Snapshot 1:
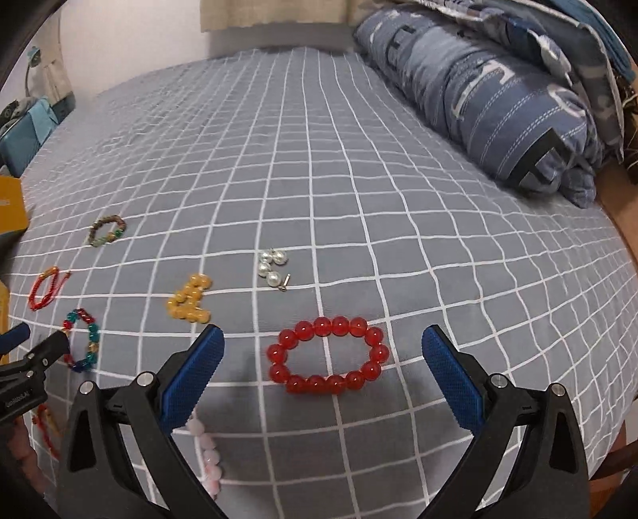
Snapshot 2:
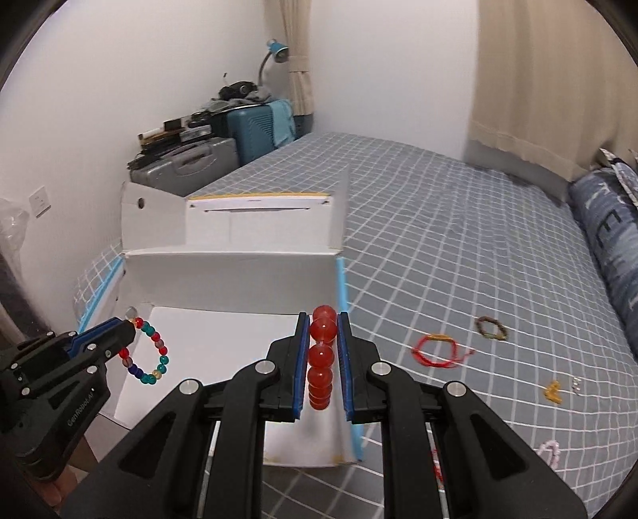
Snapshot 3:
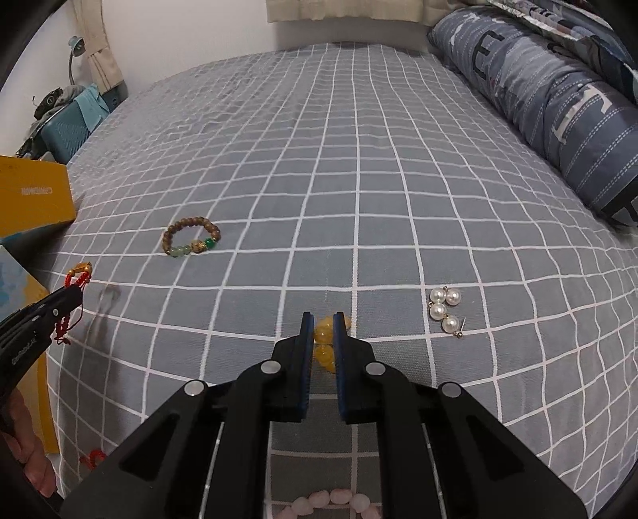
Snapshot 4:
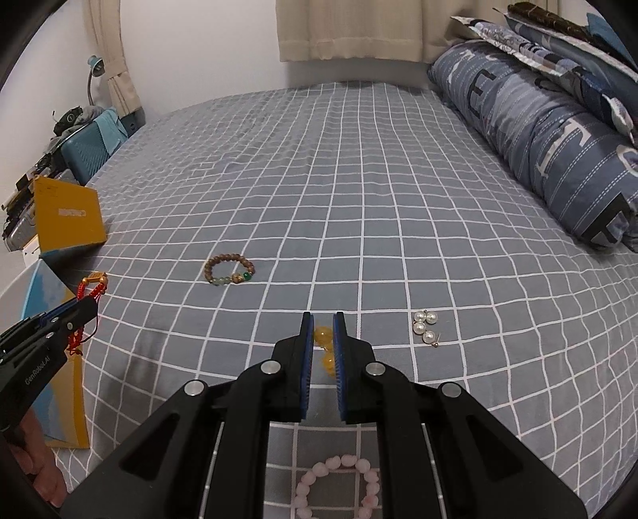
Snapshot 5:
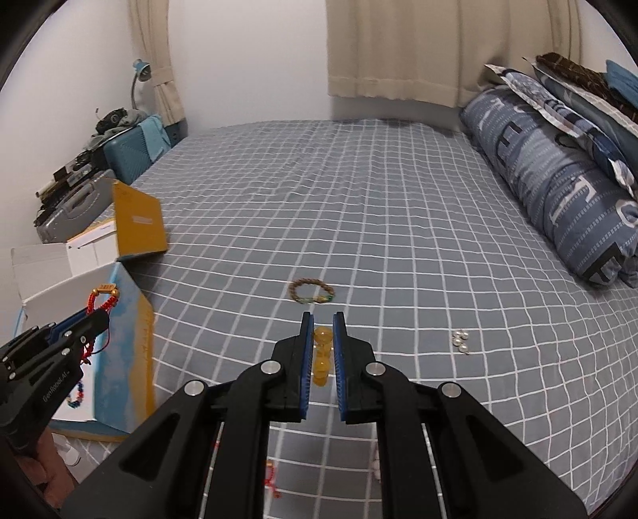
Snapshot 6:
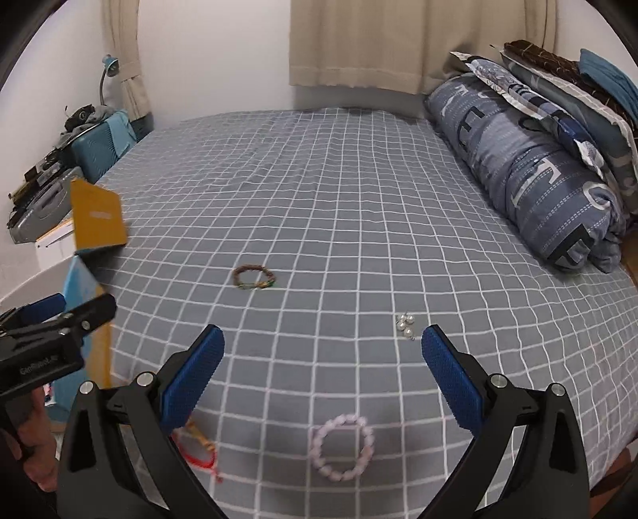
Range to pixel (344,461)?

187 mm

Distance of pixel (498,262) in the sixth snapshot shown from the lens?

381 mm

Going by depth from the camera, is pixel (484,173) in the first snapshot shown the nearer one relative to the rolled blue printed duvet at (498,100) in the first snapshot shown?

No

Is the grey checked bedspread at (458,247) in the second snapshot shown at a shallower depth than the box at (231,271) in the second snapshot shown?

No

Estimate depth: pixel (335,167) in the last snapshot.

661 mm

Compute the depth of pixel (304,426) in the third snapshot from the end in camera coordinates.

163 mm

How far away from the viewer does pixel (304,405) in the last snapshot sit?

231 mm

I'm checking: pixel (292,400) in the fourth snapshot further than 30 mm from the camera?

Yes

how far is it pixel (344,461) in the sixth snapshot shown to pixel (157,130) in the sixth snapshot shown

1478 mm

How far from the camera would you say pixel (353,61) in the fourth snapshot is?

743 mm

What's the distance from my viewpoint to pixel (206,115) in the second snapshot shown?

860 mm

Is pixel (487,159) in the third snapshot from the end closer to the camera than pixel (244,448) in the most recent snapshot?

No

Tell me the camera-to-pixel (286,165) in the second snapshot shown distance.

929 mm

